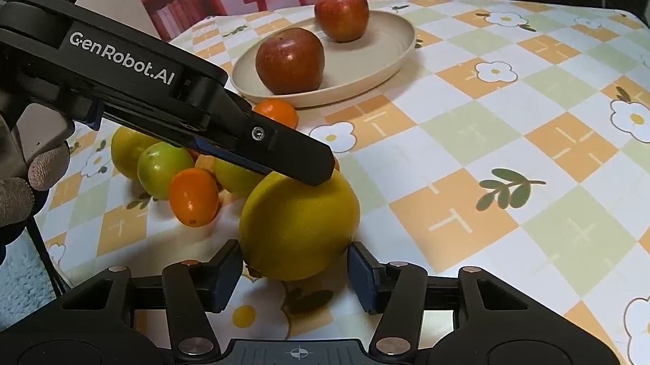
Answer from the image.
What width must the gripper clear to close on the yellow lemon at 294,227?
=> ~5.0 centimeters
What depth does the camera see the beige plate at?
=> ~31.6 centimeters
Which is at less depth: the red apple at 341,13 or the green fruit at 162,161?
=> the green fruit
